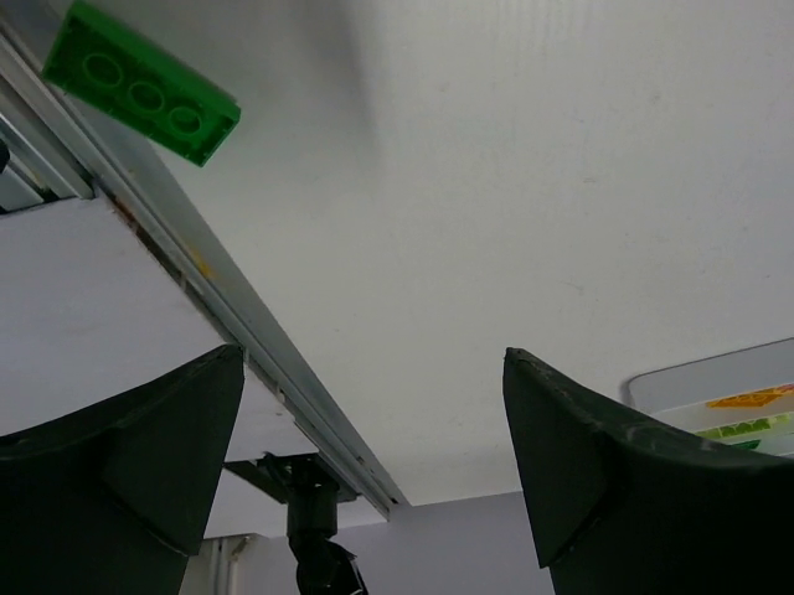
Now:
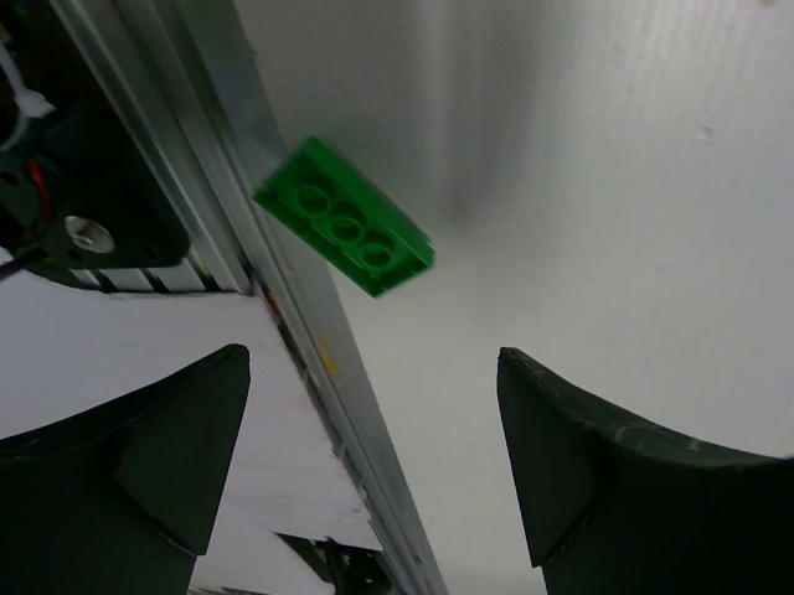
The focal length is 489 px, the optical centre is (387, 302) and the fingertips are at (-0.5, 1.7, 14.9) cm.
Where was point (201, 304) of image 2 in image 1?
[44, 218]
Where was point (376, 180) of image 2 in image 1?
[163, 43]
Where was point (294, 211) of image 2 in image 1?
[90, 85]
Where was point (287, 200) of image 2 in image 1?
[78, 73]
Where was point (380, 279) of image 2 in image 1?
[201, 147]
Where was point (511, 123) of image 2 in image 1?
out of view
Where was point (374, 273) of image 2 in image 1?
[195, 143]
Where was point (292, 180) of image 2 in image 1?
[75, 50]
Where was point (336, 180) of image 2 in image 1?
[117, 42]
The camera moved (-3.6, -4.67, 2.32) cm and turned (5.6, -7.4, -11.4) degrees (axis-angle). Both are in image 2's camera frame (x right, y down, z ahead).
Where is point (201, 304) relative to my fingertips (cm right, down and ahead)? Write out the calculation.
In image 1: (44, 218)
Lens distortion: small
Without the rotation = (44, 218) rotated by (-5.6, 7.4, 11.4) degrees = (151, 217)
Disparity in y = 217 − 304 = -87 px
Pixels from centre = 217 − 302 = -85 px
Depth = (focal length × move down − pixels from centre × move ahead) / disparity = (489 × (-4.67) − (-85) × 2.32) / (-87) = (-2283.63 − (-197.2)) / (-87) = -2086.43 / (-87) = 24.0 cm
Right of the camera = (x − centre x) × depth / focal length = (201 − 387) × 24.0 / 489 = -9.1 cm
Down from the camera = (y − centre y) × depth / focal length = (304 − 302) × 24.0 / 489 = 0.1 cm
From the fingertips = (right, down, depth) − fingertips = (-9.1, 0.1, 24.0) − (-0.5, 1.7, 14.9) = (-8.6, -1.6, 9.1) cm
Between the fingers? no
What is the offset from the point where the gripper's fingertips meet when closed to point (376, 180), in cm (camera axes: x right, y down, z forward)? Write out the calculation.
In image 1: (163, 43)
Lens distortion: small
Without the rotation = (163, 43) rotated by (-5.6, 7.4, 11.4) degrees = (289, 81)
Disparity in y = 81 − 180 = -99 px
Pixels from centre = 81 − 302 = -221 px
Depth = (focal length × move down − pixels from centre × move ahead) / disparity = (489 × (-4.67) − (-221) × 2.32) / (-99) = (-2283.63 − (-512.72)) / (-99) = -1770.91 / (-99) = 17.9 cm
Right of the camera = (x − centre x) × depth / focal length = (376 − 387) × 17.9 / 489 = -0.4 cm
Down from the camera = (y − centre y) × depth / focal length = (180 − 302) × 17.9 / 489 = -4.5 cm
From the fingertips = (right, down, depth) − fingertips = (-0.4, -4.5, 17.9) − (-0.5, 1.7, 14.9) = (0.1, -6.2, 3.0) cm
Between the fingers? no
